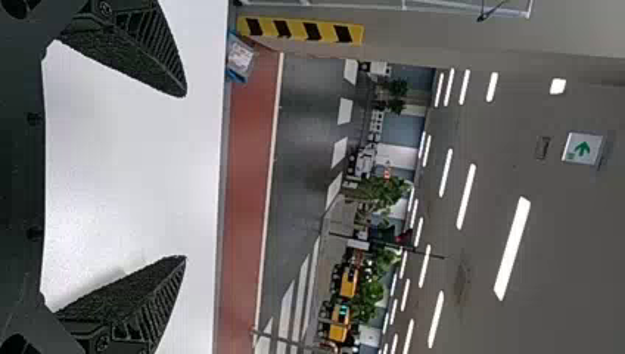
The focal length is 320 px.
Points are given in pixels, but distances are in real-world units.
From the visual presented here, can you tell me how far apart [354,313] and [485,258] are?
5.67m

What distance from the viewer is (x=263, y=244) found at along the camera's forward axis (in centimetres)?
342.9

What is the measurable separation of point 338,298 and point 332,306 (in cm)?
114.2

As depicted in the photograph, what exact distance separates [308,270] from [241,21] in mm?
4762

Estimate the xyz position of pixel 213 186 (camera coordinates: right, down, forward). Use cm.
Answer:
(-14.8, 1.6, 47.3)

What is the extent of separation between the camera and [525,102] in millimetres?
4037

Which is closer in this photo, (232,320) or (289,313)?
(232,320)

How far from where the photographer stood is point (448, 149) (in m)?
8.19

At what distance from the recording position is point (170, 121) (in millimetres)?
356

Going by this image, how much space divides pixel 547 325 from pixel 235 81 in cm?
329.6

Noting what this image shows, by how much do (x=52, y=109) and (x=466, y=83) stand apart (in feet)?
27.76

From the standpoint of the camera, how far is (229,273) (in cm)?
277.6

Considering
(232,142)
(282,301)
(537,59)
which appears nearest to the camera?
(537,59)

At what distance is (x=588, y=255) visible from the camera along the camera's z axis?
7.901 feet

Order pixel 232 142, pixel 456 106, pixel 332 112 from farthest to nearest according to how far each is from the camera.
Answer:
pixel 456 106, pixel 332 112, pixel 232 142

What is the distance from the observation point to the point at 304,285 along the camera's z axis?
5.68m

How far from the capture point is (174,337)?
437 millimetres

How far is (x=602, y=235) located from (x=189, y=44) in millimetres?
3037

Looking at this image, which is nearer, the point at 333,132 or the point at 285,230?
the point at 285,230

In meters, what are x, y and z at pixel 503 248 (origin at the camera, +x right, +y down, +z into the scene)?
(2.384, 0.911, 3.962)

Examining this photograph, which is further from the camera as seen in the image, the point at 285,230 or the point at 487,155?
the point at 487,155

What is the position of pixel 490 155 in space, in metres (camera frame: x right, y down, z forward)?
(2.833, -0.320, 5.070)

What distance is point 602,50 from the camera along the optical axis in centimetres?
155.2
